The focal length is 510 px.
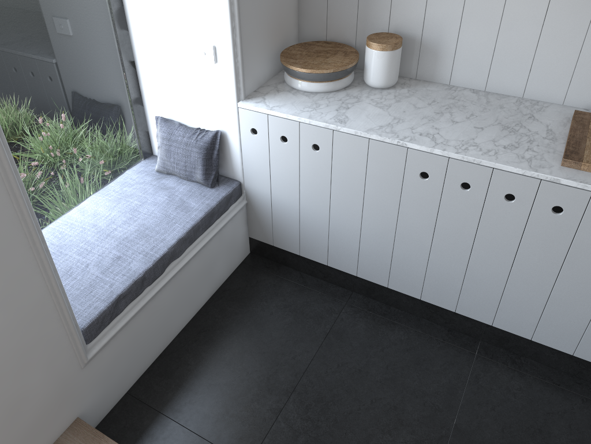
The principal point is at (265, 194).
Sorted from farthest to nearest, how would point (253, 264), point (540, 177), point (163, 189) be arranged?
point (253, 264) → point (163, 189) → point (540, 177)

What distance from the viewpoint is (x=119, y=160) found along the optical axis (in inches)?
100

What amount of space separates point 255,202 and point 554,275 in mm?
1313

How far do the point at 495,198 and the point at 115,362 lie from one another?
156 cm

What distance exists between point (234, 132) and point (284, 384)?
1.12 m

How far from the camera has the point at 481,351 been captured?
2198mm

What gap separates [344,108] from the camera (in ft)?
7.03

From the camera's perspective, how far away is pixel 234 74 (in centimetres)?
217

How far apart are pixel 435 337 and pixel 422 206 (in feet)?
2.13

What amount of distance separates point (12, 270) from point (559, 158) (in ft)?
5.91

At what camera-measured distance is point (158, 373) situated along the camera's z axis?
7.14 ft

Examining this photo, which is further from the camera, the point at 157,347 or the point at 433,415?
the point at 157,347

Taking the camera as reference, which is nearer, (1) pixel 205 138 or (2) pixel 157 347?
(2) pixel 157 347

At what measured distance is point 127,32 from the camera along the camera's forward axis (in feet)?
7.72

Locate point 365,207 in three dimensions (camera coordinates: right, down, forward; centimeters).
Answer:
(42, 5, 217)

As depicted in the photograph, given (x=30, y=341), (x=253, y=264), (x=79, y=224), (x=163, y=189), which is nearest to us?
(x=30, y=341)

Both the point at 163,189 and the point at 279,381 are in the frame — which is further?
the point at 163,189

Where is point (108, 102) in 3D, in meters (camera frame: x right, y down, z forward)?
(-0.74, -0.43, 2.38)

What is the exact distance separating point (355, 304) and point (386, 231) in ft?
1.49

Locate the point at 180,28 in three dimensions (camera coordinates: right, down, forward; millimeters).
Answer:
(-370, -711, 2188)

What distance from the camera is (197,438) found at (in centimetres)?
194

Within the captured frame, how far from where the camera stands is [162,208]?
2.32m

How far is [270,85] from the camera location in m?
2.36
